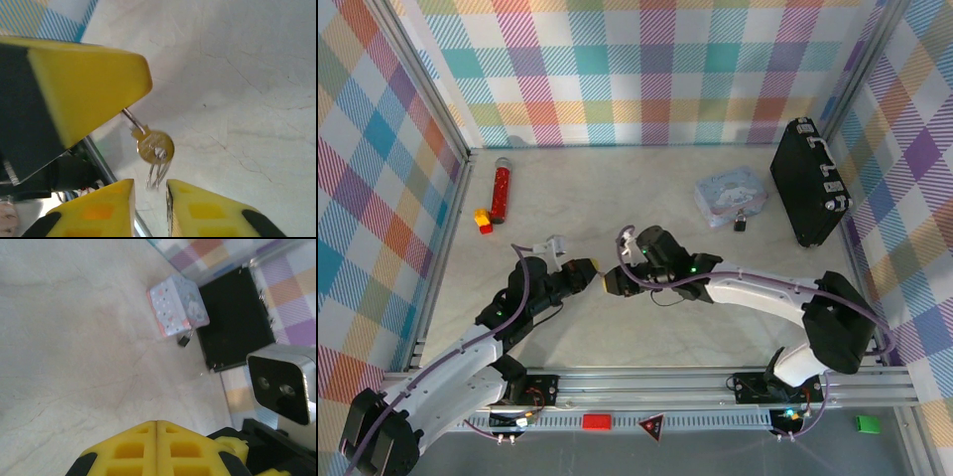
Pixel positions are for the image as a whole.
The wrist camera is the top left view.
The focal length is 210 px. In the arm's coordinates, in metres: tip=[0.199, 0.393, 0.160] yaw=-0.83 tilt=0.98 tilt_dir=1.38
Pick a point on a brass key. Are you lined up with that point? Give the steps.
Brass key: pixel (156, 146)
Going straight down, the gripper lands at: (250, 178)
Offset right in the image ≈ 0.008 m, ignoring height (the point only appears left of the landing spot because of the viewpoint)
Offset up in the image ≈ 0.019 m
Image right, in the arm's axes = (cos(yaw), sin(yaw)) = (cos(-0.83), sin(-0.83)) = (0.675, -0.738)
Image up, in the arm's axes = (-sin(yaw), cos(yaw)) = (0.738, 0.675)
Move = offset right × image right + offset up × image up = 0.008 × (0.675, -0.738) + 0.019 × (0.738, 0.675) = (0.019, 0.007) m
Goal = tip + move = (0.199, 0.393) + (0.019, 0.007) = (0.218, 0.400) m
Distance to move = √(0.019² + 0.007²) = 0.02025 m
Lined up (within 0.02 m)? 0.02025 ≥ 0.02, so no
